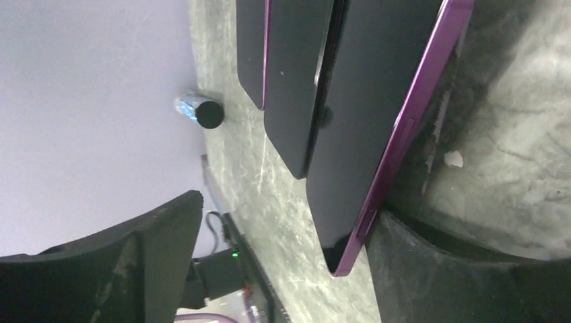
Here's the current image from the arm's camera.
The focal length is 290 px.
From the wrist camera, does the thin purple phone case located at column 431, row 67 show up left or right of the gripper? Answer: right
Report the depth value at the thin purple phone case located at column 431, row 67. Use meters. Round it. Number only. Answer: 0.08
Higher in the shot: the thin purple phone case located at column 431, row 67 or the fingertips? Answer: the thin purple phone case located at column 431, row 67
